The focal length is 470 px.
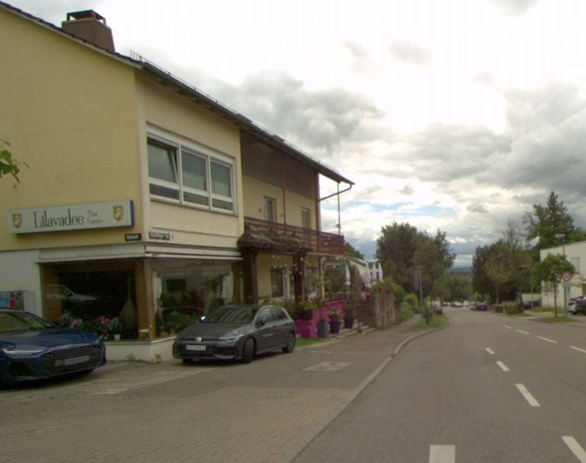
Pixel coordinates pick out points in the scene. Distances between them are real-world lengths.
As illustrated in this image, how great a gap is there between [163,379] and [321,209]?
17.1 meters

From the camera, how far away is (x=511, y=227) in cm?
3935

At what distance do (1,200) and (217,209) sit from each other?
200 inches

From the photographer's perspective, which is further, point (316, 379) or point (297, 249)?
point (297, 249)

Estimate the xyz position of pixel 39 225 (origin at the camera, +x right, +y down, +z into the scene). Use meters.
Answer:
(-5.86, -0.04, 13.51)

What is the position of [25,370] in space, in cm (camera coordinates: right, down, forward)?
(-440, 247, 931)

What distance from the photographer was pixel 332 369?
36.6 ft

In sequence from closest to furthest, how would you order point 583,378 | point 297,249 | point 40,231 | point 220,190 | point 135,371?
point 583,378 → point 135,371 → point 40,231 → point 220,190 → point 297,249

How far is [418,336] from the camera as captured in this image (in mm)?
19348

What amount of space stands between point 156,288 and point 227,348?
2943 mm

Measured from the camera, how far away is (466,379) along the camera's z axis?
329 inches

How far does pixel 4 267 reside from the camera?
14.2 metres

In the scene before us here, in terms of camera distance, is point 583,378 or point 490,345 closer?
point 583,378

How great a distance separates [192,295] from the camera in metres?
19.9

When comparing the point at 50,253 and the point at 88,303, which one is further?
the point at 88,303

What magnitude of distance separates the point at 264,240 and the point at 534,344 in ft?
32.7

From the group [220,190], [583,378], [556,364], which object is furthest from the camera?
[220,190]

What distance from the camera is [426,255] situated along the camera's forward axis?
93.7 feet

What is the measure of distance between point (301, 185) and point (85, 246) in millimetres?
13127

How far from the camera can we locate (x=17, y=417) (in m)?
7.92

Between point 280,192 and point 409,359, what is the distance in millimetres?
11974

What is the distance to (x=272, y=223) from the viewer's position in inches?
877

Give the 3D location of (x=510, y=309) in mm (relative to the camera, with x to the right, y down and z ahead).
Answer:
(22172, 7725, 43260)
